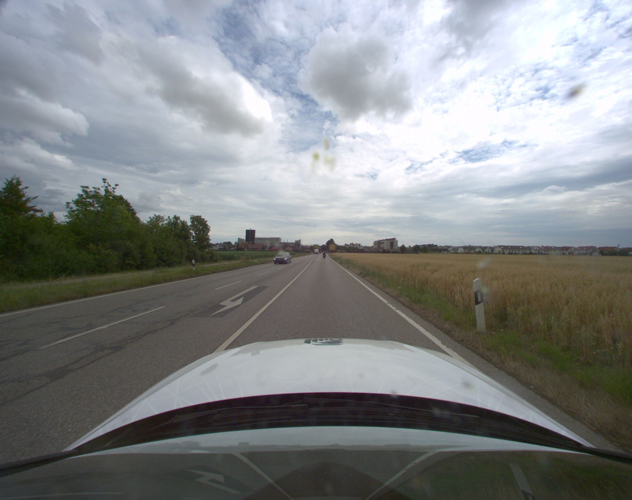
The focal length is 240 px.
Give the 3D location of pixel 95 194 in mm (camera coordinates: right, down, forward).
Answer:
(-17764, -4247, 18706)

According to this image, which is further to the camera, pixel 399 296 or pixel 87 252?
pixel 87 252

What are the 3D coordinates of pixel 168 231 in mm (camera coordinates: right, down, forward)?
(-17715, -2006, 27594)

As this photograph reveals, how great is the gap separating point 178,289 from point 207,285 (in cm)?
122

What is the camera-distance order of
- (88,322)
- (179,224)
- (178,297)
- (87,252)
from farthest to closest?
(179,224) → (87,252) → (178,297) → (88,322)

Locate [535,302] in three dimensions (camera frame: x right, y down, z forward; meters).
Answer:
(4.52, 1.11, 4.97)

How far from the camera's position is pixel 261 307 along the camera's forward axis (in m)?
6.66

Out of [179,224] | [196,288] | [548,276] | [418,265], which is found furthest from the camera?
[179,224]

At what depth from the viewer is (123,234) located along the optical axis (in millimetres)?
20332

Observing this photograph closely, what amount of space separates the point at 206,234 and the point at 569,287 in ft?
122

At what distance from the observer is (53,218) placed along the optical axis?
18005 mm

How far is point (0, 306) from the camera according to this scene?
637cm

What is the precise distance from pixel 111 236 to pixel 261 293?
17749mm

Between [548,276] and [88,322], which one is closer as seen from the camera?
[88,322]

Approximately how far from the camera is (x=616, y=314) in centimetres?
352

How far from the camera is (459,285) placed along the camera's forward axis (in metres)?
7.77

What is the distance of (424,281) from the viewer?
33.7ft

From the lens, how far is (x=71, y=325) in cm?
511

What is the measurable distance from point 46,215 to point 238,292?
20.3 m

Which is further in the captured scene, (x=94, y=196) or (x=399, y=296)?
(x=94, y=196)

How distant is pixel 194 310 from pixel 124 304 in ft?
9.00

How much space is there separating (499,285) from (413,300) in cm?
223

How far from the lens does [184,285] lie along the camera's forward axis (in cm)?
1142
